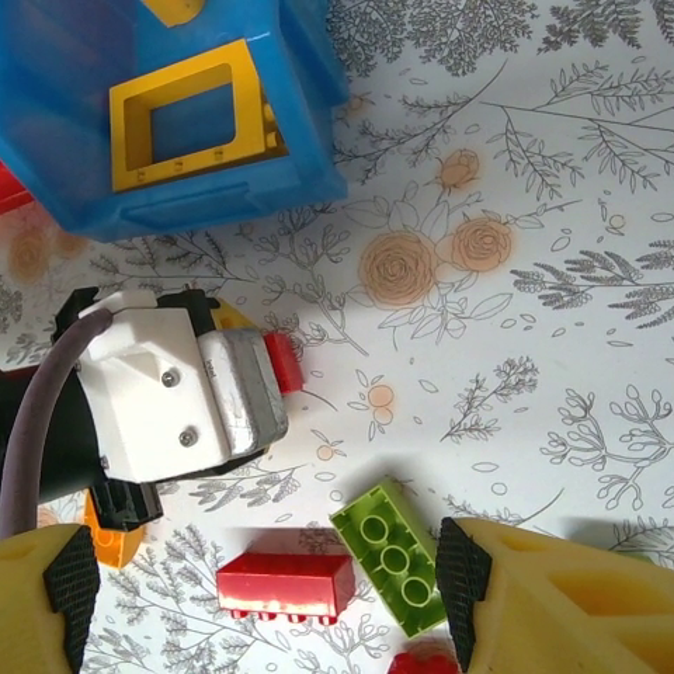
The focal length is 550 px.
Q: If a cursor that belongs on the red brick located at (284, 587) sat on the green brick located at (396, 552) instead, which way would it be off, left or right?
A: right
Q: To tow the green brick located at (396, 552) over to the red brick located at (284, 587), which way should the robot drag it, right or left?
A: left
